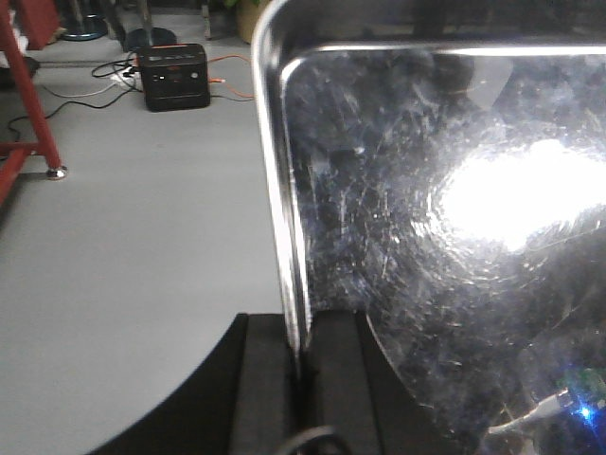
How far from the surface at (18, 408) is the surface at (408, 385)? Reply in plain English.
I get 1.381 m.
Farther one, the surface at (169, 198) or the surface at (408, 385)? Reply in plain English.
Looks like the surface at (169, 198).
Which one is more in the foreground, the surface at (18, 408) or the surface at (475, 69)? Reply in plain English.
The nearer one is the surface at (475, 69).
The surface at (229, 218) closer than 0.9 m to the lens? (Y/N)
N
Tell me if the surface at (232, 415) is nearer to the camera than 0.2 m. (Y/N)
Y
